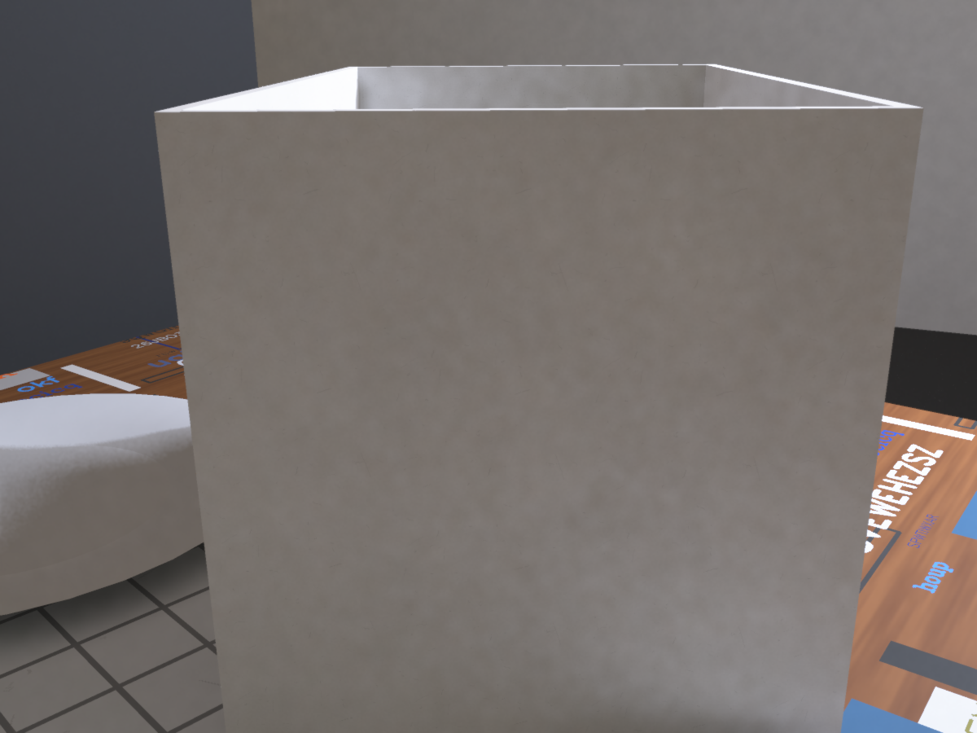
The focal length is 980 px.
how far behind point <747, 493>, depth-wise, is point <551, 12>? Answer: 339.5 cm.
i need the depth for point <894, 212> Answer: 26.1 cm.
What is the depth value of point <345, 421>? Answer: 28.6 cm.
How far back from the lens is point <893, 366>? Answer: 313.8 cm.
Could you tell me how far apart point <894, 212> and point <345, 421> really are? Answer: 16.2 cm.
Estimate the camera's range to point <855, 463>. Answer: 28.5 cm.
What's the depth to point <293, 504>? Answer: 29.6 cm.
